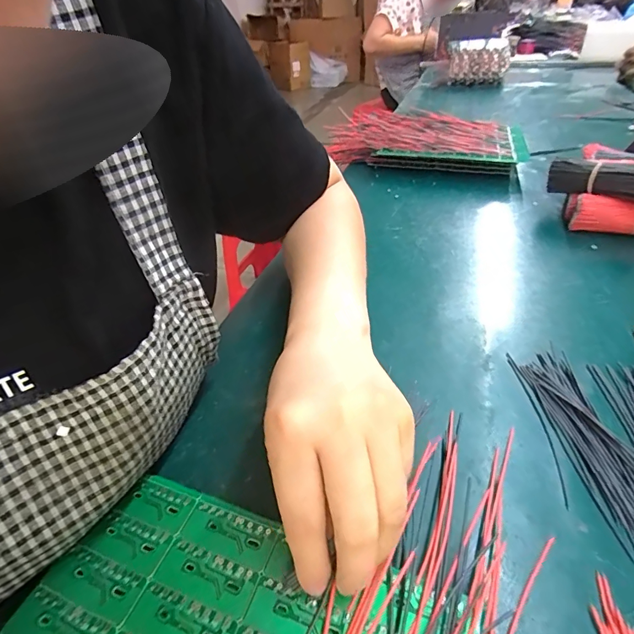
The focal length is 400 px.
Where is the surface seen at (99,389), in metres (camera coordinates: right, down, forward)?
(-0.099, 0.033, 0.183)

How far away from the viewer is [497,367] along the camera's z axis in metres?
0.300

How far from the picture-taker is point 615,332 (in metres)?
0.319

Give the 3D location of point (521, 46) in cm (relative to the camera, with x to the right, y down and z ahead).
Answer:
(74.7, -98.8, 146.6)

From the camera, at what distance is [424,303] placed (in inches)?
14.54

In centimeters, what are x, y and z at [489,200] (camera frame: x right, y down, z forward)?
(23.0, -15.4, 53.5)

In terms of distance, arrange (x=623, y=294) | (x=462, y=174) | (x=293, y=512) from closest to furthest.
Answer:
(x=293, y=512) → (x=623, y=294) → (x=462, y=174)

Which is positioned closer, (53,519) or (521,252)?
(53,519)

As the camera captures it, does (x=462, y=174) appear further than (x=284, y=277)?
Yes

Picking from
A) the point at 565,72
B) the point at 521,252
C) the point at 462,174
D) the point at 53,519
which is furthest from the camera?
the point at 565,72

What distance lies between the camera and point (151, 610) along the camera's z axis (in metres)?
0.179

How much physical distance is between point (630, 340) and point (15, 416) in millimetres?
399

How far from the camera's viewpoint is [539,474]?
0.760 ft

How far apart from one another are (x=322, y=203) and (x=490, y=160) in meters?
0.356

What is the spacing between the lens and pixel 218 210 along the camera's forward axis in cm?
25.9

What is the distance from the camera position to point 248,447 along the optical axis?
0.832 ft

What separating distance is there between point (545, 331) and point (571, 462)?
0.397 feet

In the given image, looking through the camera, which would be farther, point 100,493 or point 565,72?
point 565,72

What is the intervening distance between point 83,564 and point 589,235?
52.1 centimetres

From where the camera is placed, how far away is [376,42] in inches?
70.06

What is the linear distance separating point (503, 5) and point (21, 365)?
5.534 feet

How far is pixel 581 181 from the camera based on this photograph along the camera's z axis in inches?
17.51

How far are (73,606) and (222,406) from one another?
5.08 inches
